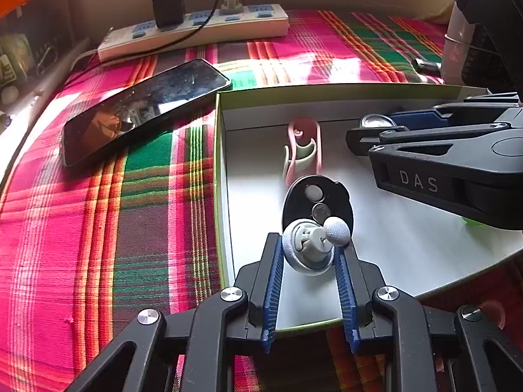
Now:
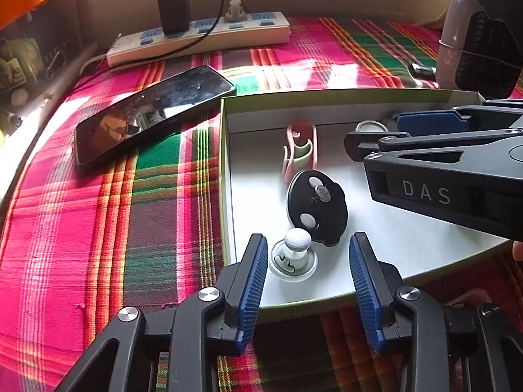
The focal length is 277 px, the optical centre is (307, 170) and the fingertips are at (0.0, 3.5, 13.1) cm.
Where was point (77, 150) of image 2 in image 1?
[65, 150]
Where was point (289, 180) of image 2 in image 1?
[290, 183]
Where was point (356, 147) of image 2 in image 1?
[358, 141]
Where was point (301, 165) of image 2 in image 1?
[304, 167]
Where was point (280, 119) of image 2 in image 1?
[278, 115]
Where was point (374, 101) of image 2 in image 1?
[377, 96]
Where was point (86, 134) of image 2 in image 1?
[75, 132]
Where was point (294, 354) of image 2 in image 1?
[298, 373]
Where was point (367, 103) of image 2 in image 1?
[369, 99]
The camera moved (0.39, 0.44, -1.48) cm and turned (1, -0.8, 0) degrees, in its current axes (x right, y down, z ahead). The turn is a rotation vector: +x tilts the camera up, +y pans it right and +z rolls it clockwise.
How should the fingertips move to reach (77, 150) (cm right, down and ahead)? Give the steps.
In image 1: (65, 150)
Lens distortion: too large to triangulate
Depth by eye: about 17.9 cm
Right of the camera: about -19.9 cm
Down from the camera: about -1.7 cm
Offset = (right, down, depth) - fingertips = (-19.9, -1.7, 17.9) - (0.0, 3.5, 13.1) = (-19.9, -5.2, 4.8) cm
Would closing now pinch that exact spot? no
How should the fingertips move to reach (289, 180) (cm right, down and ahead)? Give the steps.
In image 1: (290, 183)
Lens distortion: small
Without the rotation = (290, 183) rotated by (-1, 0.8, 0) degrees = (294, 188)
Parallax in y = 188 - 180 = 8 px, too small to triangulate
Depth by eye: about 17.8 cm
Right of the camera = (x - centre x) * depth / focal length = (289 - 307) * 17.8 / 277 = -1.2 cm
Down from the camera = (y - centre y) * depth / focal length = (180 - 170) * 17.8 / 277 = 0.6 cm
Offset = (right, down, depth) - fingertips = (-1.2, 0.6, 17.8) - (0.0, 3.5, 13.1) = (-1.2, -2.9, 4.7) cm
Would closing now pinch that exact spot? no
